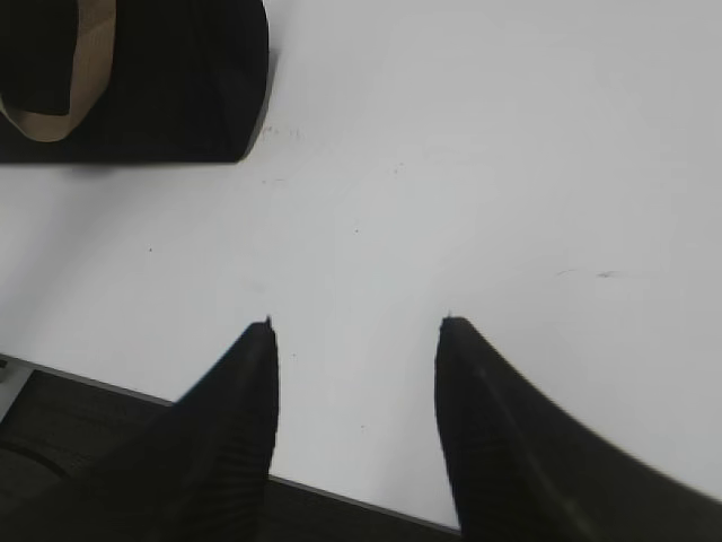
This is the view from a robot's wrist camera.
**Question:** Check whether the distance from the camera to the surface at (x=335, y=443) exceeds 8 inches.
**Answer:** yes

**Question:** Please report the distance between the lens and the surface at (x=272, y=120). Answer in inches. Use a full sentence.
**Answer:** The range from the camera to the surface at (x=272, y=120) is 18.7 inches.

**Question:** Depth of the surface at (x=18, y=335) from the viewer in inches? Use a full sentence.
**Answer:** In camera coordinates, the surface at (x=18, y=335) has a depth of 14.6 inches.

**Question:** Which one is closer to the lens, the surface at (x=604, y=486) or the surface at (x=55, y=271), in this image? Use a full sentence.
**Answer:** Of the surface at (x=604, y=486) and the surface at (x=55, y=271), the camera is closer to the surface at (x=604, y=486).

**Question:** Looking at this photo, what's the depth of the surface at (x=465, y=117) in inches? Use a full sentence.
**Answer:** The camera sees the surface at (x=465, y=117) at a depth of 18.2 inches.

